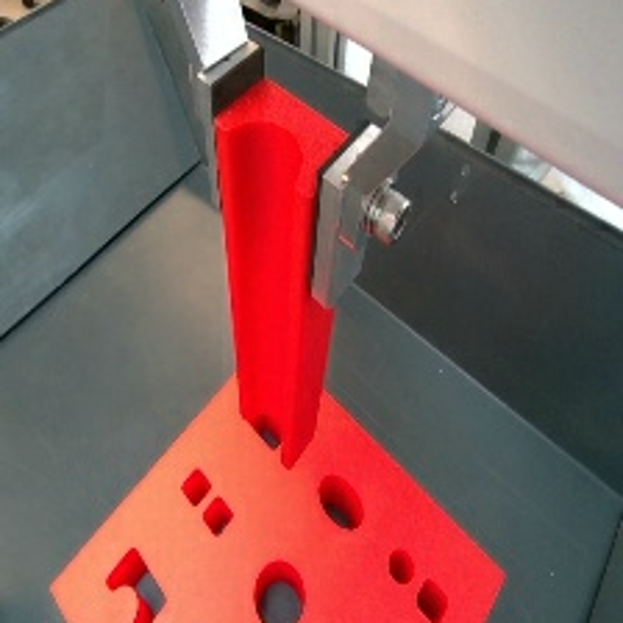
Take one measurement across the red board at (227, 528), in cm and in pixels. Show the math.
Actual size ≈ 25.9 cm
Opposite edges: (101, 528), (457, 528)
Size in pixels = 457 - 101 = 356 px
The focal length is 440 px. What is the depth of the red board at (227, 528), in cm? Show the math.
Depth = focal length · actual size / size in pixels = 440 · 25.9 / 356 = 32.0 cm
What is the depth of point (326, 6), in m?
0.085
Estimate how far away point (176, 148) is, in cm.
56.5
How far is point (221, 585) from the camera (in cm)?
29.9
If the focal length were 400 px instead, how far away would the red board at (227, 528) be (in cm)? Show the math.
Depth = focal length · actual size / size in pixels = 400 · 25.9 / 356 = 29.1 cm
